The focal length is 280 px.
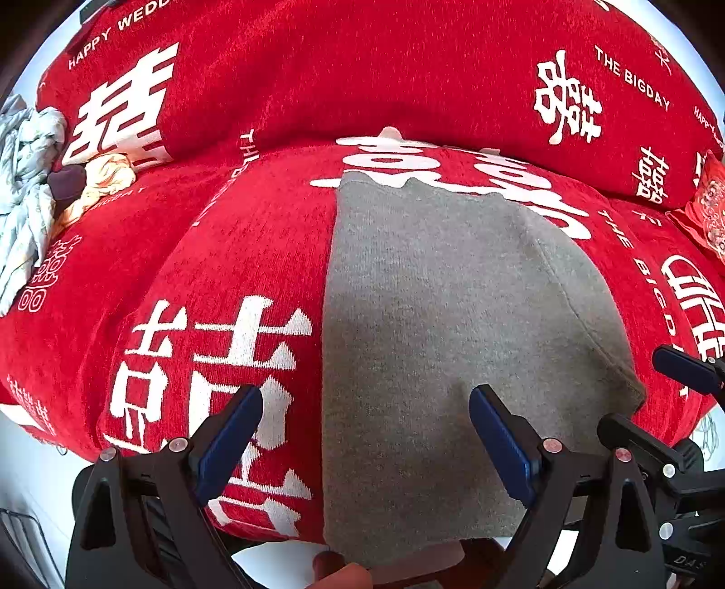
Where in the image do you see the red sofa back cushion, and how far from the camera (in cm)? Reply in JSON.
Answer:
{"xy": [363, 68], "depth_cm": 30.5}

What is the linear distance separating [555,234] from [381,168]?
242 mm

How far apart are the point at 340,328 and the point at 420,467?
82 mm

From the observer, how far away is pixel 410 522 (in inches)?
3.82

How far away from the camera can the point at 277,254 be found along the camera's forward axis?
0.234 meters

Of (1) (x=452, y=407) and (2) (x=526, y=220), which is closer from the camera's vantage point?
(1) (x=452, y=407)

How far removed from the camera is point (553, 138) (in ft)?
1.144

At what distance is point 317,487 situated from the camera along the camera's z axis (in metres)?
0.144

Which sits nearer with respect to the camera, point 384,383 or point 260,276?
point 384,383

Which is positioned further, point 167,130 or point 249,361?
point 167,130

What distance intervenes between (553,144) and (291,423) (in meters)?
0.575

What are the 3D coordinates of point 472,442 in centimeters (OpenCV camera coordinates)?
(5.0, 6.2, 11.3)

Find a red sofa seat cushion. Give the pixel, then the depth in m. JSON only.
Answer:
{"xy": [218, 272], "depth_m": 0.227}

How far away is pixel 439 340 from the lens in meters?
0.142

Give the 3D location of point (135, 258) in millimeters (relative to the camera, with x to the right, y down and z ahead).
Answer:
(-293, -66, 264)

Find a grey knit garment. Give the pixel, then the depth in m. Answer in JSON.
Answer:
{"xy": [444, 317], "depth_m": 0.149}

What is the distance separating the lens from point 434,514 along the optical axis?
0.099 metres

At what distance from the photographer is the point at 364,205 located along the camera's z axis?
0.210 metres

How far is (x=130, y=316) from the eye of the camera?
22.6 cm

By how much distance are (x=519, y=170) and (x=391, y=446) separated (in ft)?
1.551
